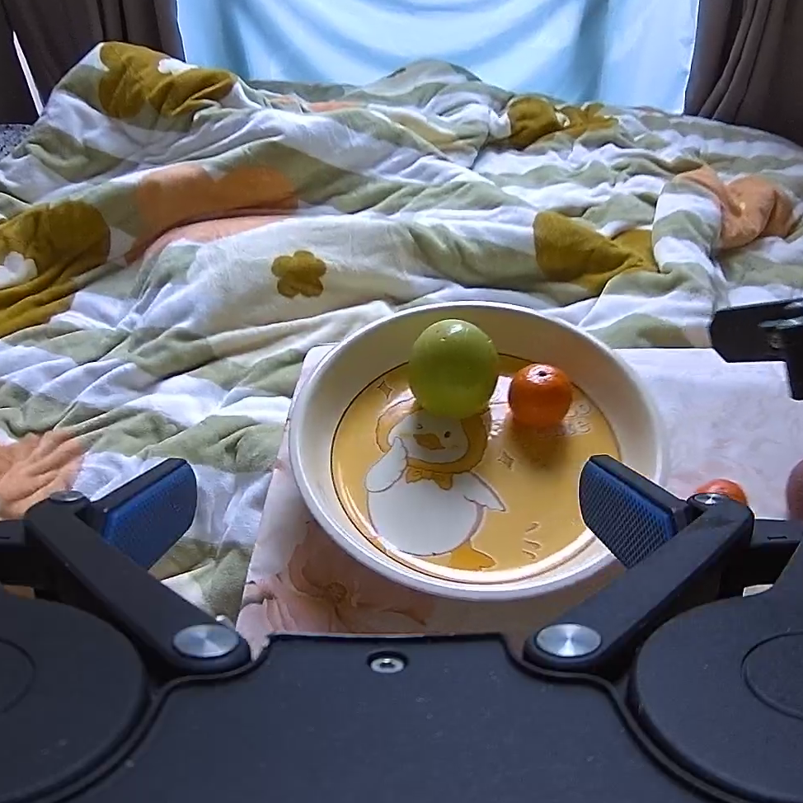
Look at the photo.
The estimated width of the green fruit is 48 mm.
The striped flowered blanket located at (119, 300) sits 755 mm from the camera.
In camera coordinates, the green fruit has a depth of 323 mm.
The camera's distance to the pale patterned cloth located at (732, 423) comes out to 339 mm.
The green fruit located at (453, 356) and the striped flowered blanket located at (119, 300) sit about 582 mm from each other.
